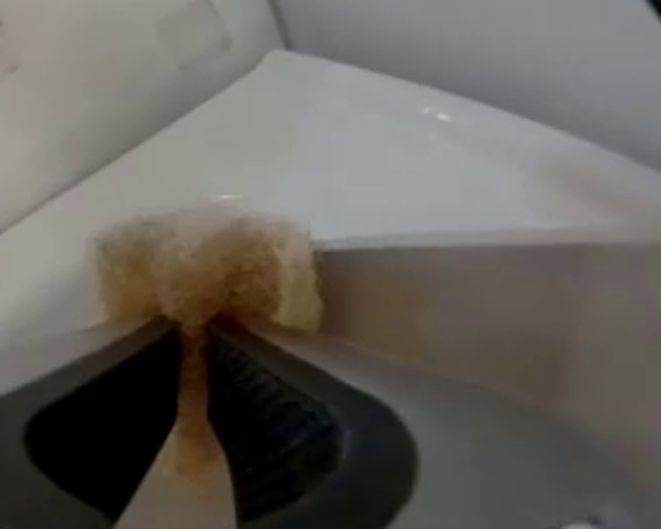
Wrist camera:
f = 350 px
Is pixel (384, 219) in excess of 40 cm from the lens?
no

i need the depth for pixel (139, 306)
11.1 cm

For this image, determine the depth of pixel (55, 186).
25.6 cm

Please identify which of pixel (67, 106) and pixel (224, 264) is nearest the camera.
pixel (224, 264)

